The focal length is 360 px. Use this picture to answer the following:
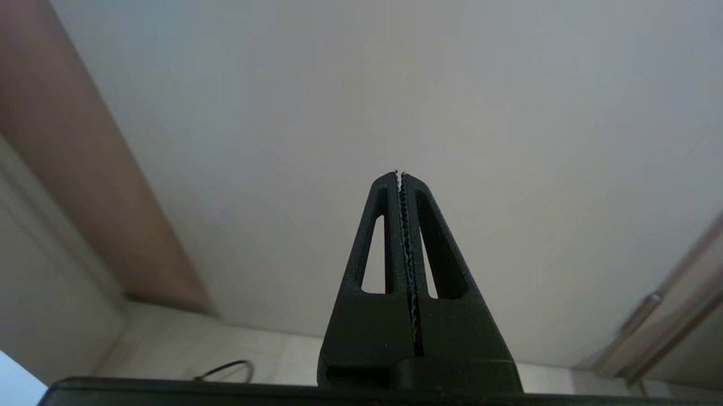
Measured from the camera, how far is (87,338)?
0.851 metres
